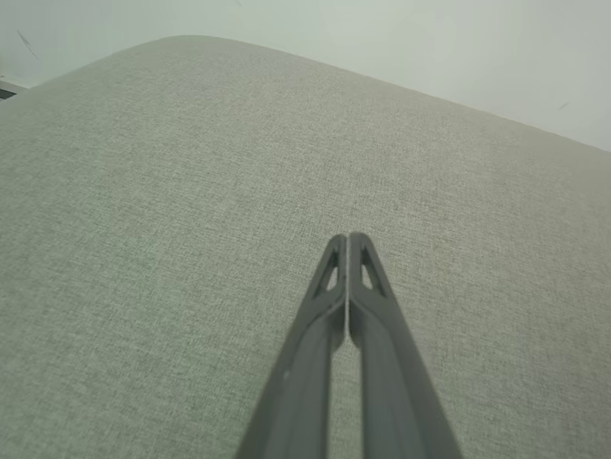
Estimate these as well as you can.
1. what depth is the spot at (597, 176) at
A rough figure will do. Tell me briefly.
Somewhere near 0.32m.
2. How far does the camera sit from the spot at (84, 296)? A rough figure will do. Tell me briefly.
Around 0.18m.
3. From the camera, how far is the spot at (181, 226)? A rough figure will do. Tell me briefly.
0.21m.
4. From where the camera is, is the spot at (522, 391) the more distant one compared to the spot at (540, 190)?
no
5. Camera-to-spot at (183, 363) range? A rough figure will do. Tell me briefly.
About 0.16m from the camera.
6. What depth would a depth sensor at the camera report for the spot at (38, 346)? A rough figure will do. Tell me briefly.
Roughly 0.16m.
